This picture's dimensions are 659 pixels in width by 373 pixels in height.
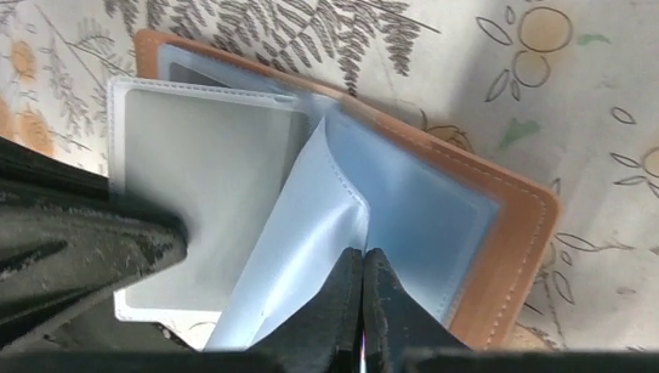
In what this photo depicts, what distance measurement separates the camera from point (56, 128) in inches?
10.59

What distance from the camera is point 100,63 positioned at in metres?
0.233

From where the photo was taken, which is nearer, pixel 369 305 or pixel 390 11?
pixel 369 305

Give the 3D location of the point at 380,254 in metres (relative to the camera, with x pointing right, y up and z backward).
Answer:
(0.013, -0.017, -0.134)

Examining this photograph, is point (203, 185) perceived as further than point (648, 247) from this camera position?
Yes

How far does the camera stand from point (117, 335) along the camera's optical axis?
30.3 centimetres

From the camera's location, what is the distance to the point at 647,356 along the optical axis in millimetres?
32

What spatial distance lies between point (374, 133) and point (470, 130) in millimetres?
28

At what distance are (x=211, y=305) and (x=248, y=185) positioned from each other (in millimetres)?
50

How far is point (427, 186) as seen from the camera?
14.4 cm

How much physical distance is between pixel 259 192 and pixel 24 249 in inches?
2.71

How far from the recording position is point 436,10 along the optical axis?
14.1cm

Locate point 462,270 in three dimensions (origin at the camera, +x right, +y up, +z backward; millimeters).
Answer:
(37, -23, -141)

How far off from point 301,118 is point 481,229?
6.6cm

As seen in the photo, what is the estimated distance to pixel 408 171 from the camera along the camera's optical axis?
0.482 ft

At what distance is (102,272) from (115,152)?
0.123 feet

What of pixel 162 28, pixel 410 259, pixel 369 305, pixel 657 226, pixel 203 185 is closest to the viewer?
pixel 369 305

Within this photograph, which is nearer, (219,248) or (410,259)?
(410,259)

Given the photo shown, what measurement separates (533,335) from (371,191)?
6.7cm

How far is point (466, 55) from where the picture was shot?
0.140 meters

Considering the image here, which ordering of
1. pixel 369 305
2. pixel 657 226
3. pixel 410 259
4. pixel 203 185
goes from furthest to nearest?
pixel 203 185
pixel 410 259
pixel 657 226
pixel 369 305

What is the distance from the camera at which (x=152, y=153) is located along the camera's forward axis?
168 millimetres

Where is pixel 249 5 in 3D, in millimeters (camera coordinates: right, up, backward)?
(-26, 60, -177)
